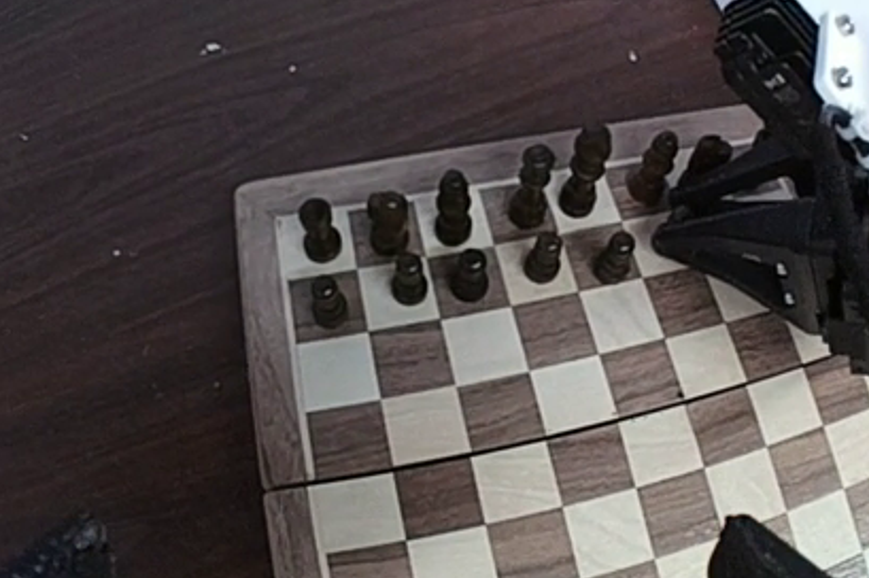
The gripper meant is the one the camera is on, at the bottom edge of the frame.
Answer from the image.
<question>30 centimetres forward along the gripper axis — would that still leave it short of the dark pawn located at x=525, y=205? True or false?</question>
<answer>false</answer>
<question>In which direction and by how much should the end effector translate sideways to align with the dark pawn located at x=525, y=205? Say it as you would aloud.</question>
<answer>five centimetres right</answer>
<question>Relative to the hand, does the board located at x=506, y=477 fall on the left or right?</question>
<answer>right</answer>
